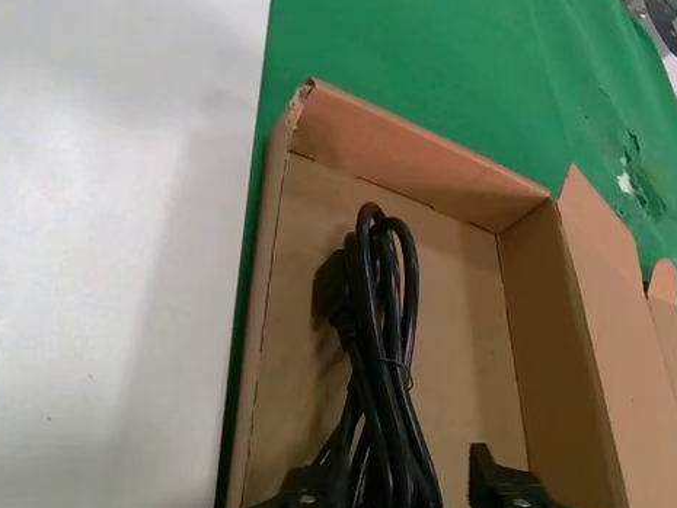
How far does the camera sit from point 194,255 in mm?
260

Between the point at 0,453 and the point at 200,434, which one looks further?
the point at 200,434

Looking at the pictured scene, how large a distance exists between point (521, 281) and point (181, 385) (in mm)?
225

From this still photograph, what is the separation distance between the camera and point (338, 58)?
0.386 m

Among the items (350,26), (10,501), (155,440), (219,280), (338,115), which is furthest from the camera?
(350,26)

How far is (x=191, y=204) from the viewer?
271 mm

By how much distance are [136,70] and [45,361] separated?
0.152 m

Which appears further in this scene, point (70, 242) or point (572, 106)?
point (572, 106)

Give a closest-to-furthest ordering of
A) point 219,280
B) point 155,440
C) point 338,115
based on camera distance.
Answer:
1. point 155,440
2. point 219,280
3. point 338,115

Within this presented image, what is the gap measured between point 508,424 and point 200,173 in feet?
0.712

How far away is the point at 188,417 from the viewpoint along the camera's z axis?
0.226m

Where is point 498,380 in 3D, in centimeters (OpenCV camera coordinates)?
(9.5, 7.5, 33.1)

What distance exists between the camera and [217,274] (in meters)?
0.262

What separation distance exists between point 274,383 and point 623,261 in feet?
1.044

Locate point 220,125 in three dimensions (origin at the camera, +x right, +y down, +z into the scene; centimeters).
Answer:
(-6.1, -6.7, 30.3)

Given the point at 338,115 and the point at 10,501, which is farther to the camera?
the point at 338,115

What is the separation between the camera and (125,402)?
0.216 m

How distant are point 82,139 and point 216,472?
0.501 ft

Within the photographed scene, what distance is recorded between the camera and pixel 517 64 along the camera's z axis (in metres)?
0.533

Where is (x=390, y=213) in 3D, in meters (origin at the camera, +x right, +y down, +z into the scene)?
(0.032, -0.025, 0.344)

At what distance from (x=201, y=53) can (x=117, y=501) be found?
0.752 feet

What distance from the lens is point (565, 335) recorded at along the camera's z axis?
1.058 feet

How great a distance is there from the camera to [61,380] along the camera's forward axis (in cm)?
20.9
